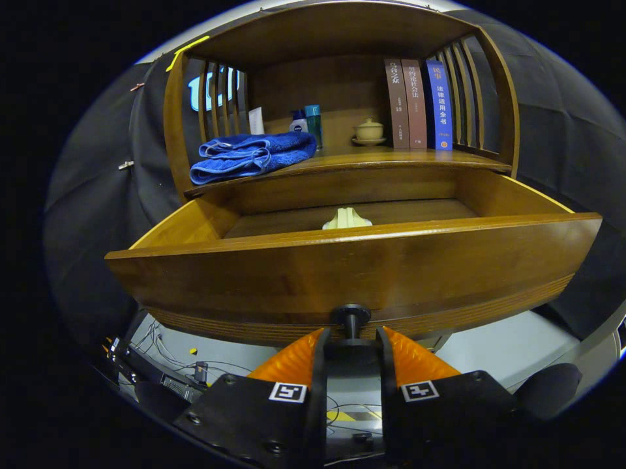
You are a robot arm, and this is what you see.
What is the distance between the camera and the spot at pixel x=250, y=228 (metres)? approx. 0.39m
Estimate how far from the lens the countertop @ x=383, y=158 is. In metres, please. approx. 0.27m
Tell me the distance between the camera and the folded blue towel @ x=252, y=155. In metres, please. approx. 0.28m
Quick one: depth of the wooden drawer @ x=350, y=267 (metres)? approx. 0.11m
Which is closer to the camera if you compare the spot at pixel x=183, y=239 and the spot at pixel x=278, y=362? the spot at pixel x=278, y=362
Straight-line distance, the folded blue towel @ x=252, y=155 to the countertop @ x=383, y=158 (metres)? approx. 0.18m
